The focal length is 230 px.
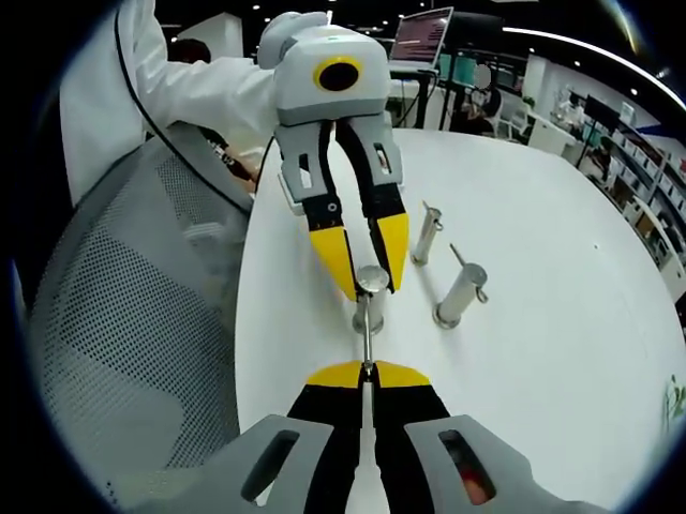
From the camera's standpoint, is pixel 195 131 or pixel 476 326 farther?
pixel 195 131

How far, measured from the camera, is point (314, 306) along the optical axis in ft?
0.641

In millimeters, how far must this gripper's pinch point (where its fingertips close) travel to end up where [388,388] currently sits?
43

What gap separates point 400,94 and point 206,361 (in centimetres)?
211.6

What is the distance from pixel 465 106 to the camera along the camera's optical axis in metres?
1.790

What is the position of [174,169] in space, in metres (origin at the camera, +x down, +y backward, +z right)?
(-0.107, -0.182, -0.210)

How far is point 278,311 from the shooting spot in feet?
0.626

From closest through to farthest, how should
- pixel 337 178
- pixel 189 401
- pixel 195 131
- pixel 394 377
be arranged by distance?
pixel 394 377, pixel 189 401, pixel 195 131, pixel 337 178

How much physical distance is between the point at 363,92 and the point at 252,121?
0.472 feet

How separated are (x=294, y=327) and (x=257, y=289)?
0.184 feet

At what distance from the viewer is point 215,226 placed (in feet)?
0.798

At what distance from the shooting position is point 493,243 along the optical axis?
0.250 metres

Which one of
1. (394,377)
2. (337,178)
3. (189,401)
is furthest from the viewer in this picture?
(337,178)

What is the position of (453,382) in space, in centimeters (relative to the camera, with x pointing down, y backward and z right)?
(9.5, -15.0, 7.6)

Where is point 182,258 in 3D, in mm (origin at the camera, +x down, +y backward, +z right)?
(-4, -191, -186)

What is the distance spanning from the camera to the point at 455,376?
0.154 m

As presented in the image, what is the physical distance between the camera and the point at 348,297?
134 mm

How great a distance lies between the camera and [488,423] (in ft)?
0.406

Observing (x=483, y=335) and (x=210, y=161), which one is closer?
(x=483, y=335)

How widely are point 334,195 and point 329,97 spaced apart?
2.50 inches

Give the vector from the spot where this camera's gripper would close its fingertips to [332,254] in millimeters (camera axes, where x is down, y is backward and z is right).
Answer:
(-66, -6, -18)

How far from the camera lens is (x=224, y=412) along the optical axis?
0.534 ft

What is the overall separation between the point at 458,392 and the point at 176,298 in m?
0.266

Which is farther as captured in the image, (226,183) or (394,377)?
(226,183)

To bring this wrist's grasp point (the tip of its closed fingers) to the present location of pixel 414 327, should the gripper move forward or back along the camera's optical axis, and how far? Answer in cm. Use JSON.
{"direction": "forward", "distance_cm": 5.8}

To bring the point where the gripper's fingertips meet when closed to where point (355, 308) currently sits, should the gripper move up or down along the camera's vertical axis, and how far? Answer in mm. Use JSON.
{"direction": "up", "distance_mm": 22}

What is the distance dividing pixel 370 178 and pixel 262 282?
0.474 feet
